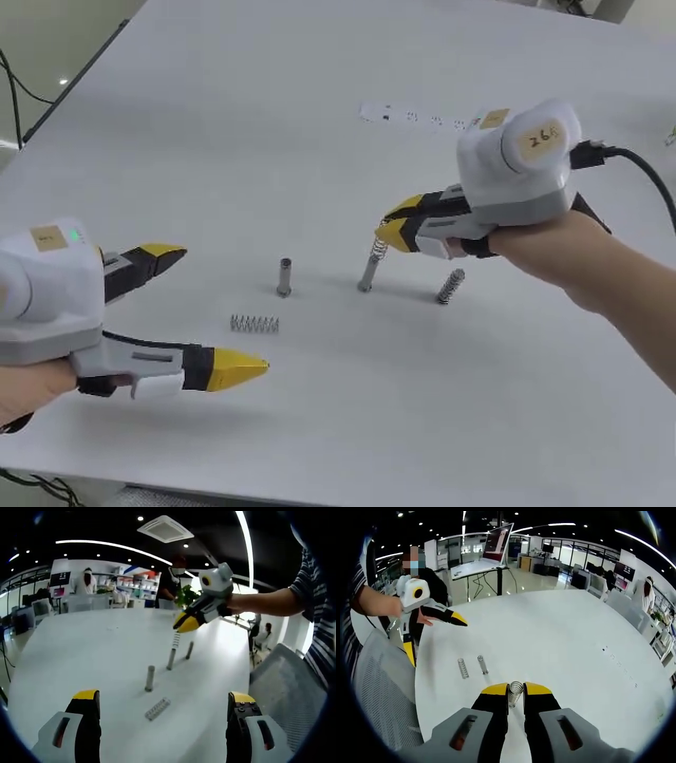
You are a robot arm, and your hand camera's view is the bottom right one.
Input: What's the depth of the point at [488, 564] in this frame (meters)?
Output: 0.505 meters from the camera.
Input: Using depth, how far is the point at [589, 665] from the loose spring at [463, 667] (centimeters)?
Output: Roughly 34.5 centimeters.
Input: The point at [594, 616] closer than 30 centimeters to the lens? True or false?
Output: false
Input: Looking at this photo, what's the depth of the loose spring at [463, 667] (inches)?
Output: It's roughly 9.6 inches from the lens.
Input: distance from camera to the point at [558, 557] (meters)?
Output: Around 4.160 meters.
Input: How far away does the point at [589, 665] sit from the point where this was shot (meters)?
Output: 0.257 meters or so.
